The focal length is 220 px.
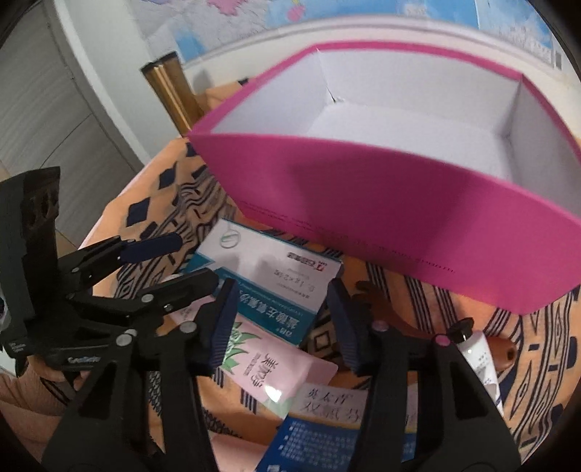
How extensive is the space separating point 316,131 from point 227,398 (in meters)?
0.285

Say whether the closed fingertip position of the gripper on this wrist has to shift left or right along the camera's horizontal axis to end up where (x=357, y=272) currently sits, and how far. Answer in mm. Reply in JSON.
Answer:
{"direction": "right", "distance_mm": 52}

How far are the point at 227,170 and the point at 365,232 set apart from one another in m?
0.103

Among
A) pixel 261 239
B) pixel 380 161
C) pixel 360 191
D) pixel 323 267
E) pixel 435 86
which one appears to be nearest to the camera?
pixel 380 161

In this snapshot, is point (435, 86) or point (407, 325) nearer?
point (407, 325)

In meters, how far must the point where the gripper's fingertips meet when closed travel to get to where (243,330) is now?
0.035

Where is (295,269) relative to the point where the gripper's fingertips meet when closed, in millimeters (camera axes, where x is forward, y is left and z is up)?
(11, -8, 10)

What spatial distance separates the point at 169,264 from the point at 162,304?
0.112 metres

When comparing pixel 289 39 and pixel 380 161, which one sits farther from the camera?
pixel 289 39

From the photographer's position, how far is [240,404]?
0.355ft

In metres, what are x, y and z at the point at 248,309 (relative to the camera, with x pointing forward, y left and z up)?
(0.132, 0.021, -0.051)

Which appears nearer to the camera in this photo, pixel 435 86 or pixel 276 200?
pixel 276 200

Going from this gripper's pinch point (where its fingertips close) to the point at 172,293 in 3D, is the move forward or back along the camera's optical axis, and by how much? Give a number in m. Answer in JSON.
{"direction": "back", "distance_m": 0.025}

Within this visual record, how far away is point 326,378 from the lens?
0.103 meters

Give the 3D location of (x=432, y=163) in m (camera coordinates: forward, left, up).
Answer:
(0.066, -0.055, 0.024)

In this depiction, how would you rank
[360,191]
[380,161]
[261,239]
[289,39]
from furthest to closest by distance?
1. [289,39]
2. [261,239]
3. [360,191]
4. [380,161]

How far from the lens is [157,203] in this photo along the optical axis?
269 millimetres

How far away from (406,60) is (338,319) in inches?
11.49

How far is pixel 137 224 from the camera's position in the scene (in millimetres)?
255

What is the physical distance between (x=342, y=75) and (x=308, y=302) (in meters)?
0.296

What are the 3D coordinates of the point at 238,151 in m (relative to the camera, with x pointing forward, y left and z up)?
(0.128, 0.026, 0.046)

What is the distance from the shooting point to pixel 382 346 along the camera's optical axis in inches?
2.45

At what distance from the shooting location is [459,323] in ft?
0.327

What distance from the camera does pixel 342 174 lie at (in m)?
0.099

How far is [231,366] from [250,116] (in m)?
0.195

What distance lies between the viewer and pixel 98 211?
100.9cm

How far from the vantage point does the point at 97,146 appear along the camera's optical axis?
89.1 centimetres
